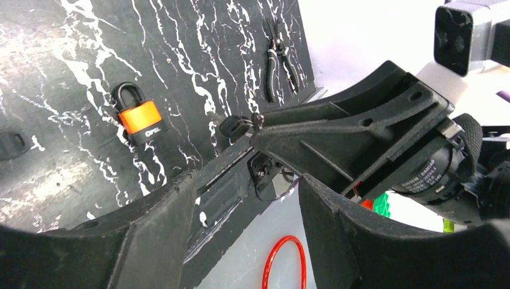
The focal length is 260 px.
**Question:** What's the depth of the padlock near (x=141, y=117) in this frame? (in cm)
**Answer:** Depth: 30.2 centimetres.

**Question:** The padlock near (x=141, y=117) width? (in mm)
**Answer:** It's about 44 millimetres across.

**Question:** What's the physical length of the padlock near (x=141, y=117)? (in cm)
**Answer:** It measures roughly 7.2 centimetres.

